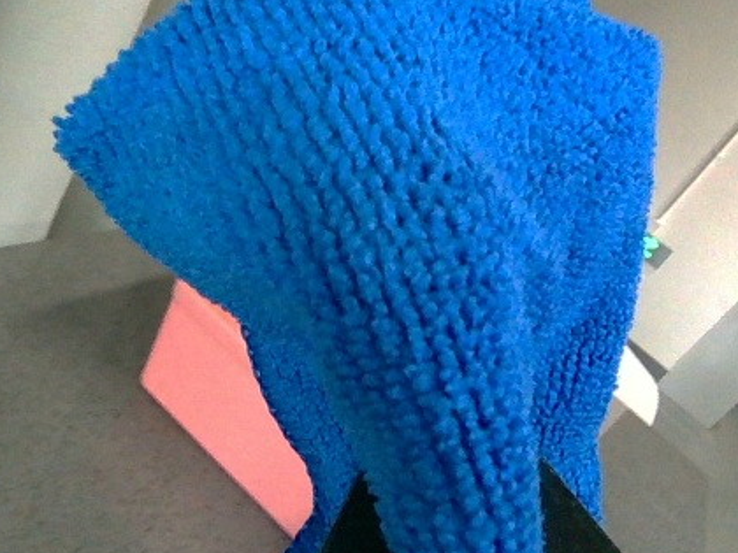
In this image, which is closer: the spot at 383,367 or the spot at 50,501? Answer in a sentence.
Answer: The spot at 383,367 is closer.
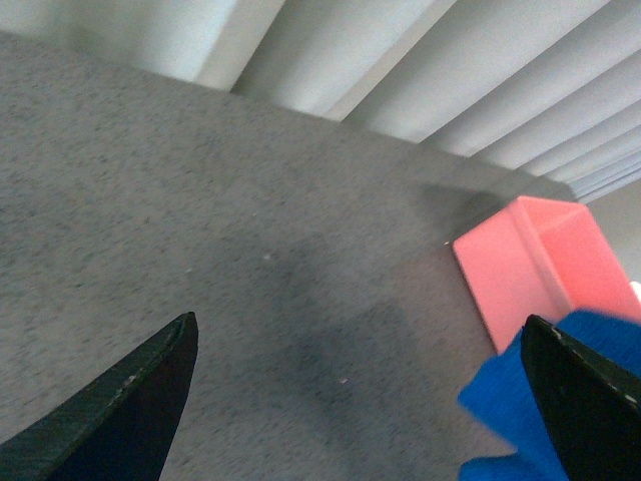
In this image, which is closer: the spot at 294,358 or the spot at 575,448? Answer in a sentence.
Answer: The spot at 575,448 is closer.
